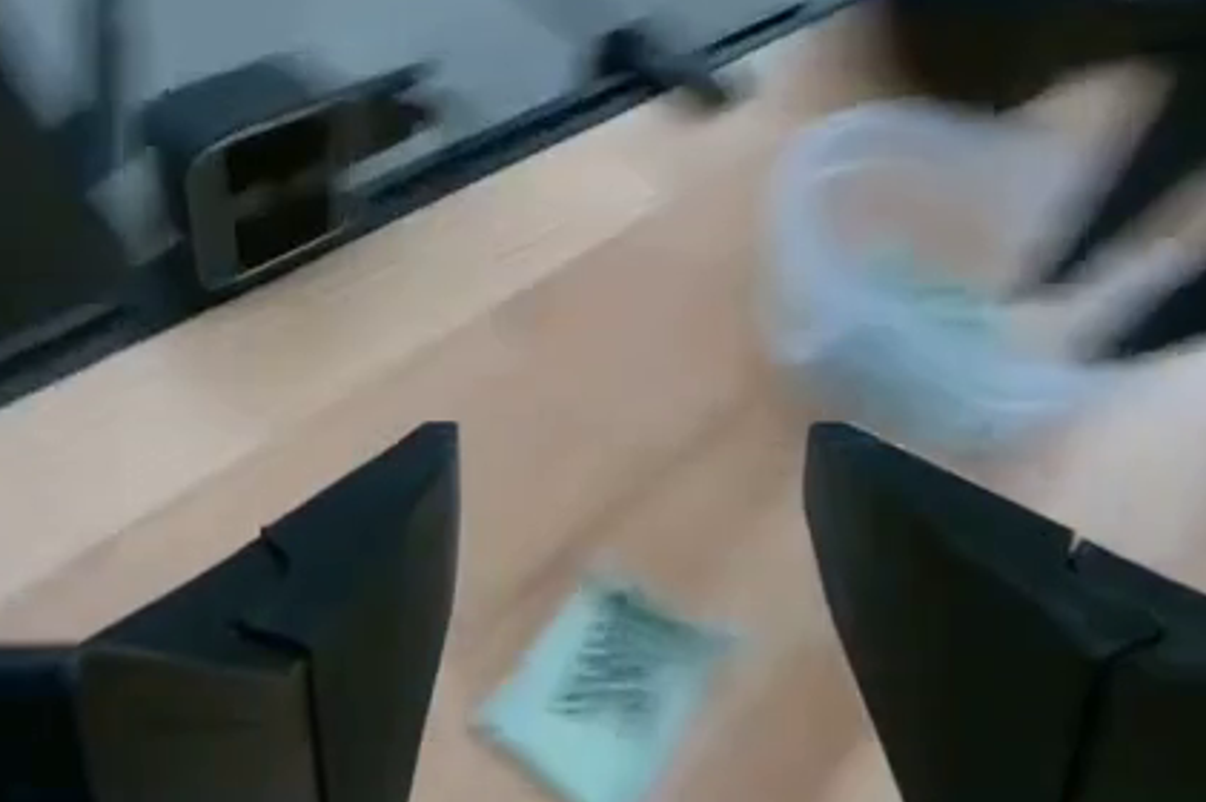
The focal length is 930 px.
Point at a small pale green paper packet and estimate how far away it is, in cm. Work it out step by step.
Pixel: (588, 714)
Endpoints: (540, 637), (677, 740)
Span in the image = sqrt((677 - 540)^2 + (740 - 637)^2) = 171 px
Actual span: about 3.4 cm
Depth = focal length * actual span / span in the image = 930 * 3.4 / 171 = 18.5 cm
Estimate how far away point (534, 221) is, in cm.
29.5
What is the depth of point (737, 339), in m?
0.274
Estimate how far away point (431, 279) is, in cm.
26.9
